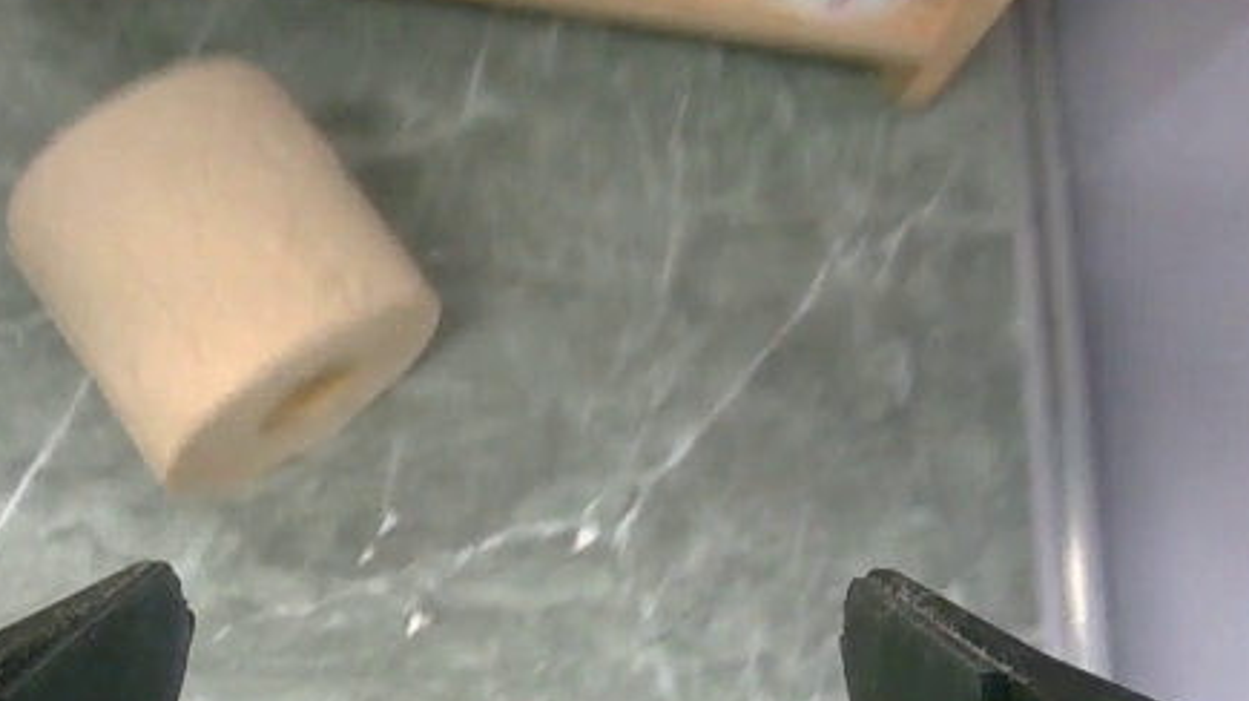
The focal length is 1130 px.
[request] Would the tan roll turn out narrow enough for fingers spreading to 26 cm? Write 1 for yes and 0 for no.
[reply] 1
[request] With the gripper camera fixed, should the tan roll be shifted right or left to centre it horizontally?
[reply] right
